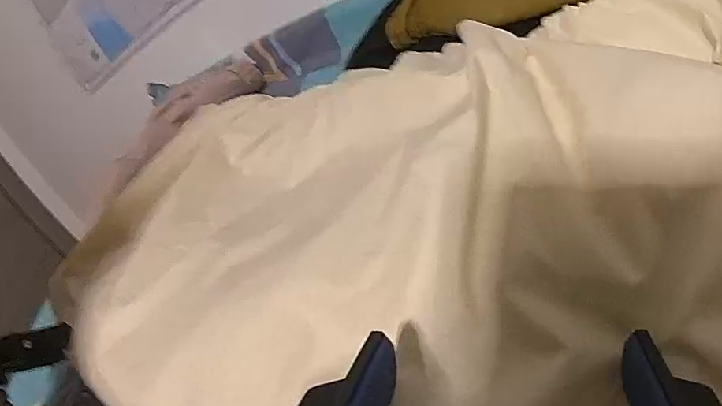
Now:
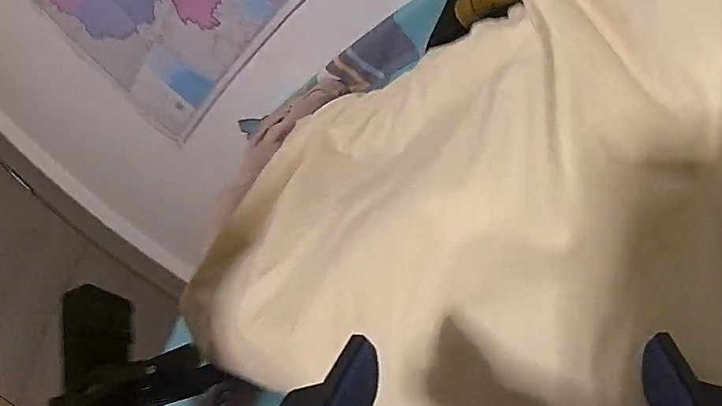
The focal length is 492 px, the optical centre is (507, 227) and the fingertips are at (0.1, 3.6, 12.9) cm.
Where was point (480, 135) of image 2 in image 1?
[386, 202]
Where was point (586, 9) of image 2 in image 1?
[536, 76]
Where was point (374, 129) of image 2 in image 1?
[270, 149]
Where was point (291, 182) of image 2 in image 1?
[177, 182]
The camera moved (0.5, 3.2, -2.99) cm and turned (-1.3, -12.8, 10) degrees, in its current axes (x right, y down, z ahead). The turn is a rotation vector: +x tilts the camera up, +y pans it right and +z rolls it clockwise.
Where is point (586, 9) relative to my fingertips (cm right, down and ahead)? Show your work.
In image 1: (536, 76)
Lens distortion: too large to triangulate
Depth by eye: about 19.2 cm
Right of the camera: about 3.4 cm
Down from the camera: about -9.2 cm
From the fingertips = (right, down, depth) - fingertips = (3.4, -9.2, 19.2) - (0.1, 3.6, 12.9) = (3.3, -12.8, 6.3) cm
Between the fingers? no
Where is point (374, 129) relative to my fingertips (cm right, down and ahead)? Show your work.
In image 1: (270, 149)
Lens distortion: large, but it mostly cancels out here
With the camera's turn undone = (270, 149) rotated by (1.3, 12.8, -10) degrees = (383, 174)
Disparity in y = 174 - 129 = 45 px
Pixels from centre = 174 - 227 = -53 px
Depth = (focal length * move down - pixels from centre * move ahead) / disparity = (492 * 3.2 - (-53) * (-2.99)) / 45 = (1574.4 - 158.47) / 45 = 1415.93 / 45 = 31.5 cm
Right of the camera: about -8.9 cm
Down from the camera: about -6.5 cm
From the fingertips = (right, down, depth) - fingertips = (-8.9, -6.5, 31.5) - (0.1, 3.6, 12.9) = (-9.0, -10.1, 18.6) cm
Between the fingers? no
